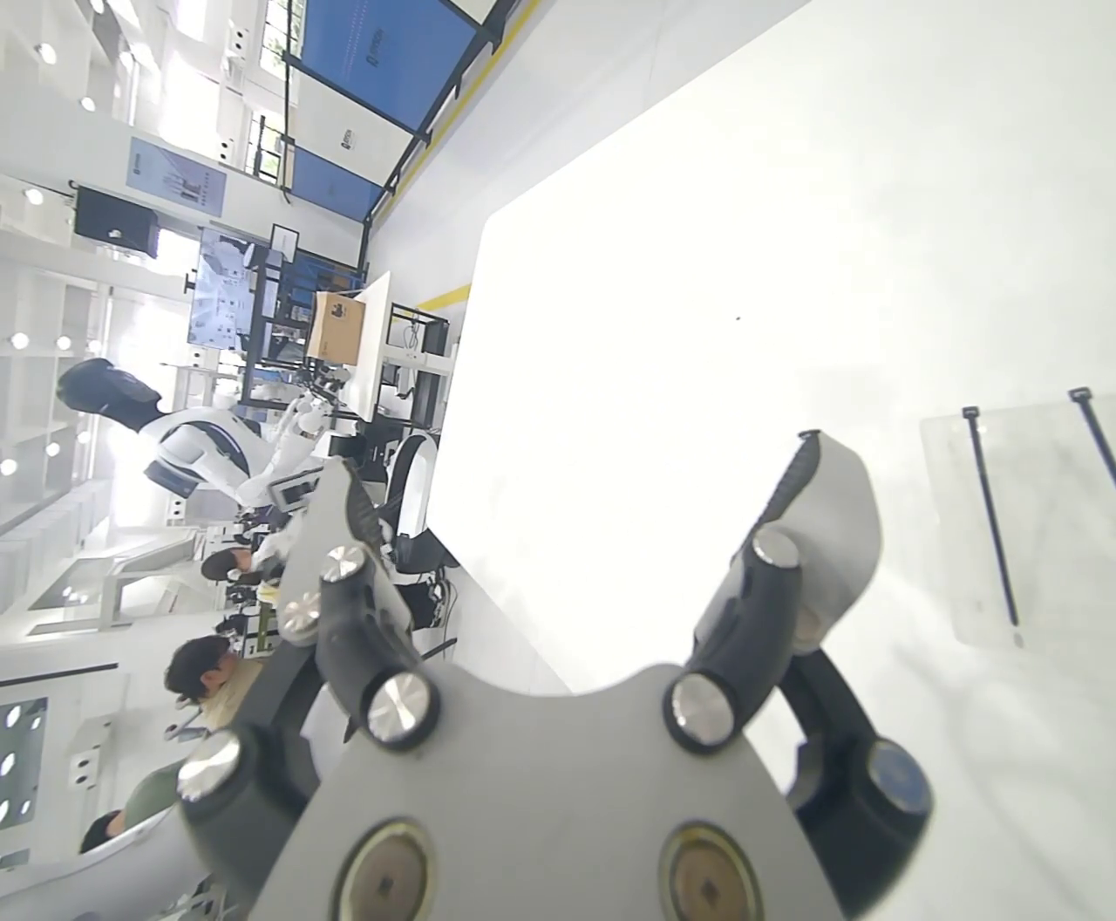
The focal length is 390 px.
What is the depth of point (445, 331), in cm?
263.1
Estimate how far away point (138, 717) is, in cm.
306.0
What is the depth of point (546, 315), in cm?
52.0
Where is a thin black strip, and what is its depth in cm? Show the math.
Position in the image: (970, 413)
Edge pixels: (969, 406), (1013, 625)
Size in pixels = √((1013 - 969)² + (625 - 406)²) = 223 px
True size ≈ 10.0 cm
Depth = focal length · true size / size in pixels = 390 · 10.0 / 223 = 17.5 cm
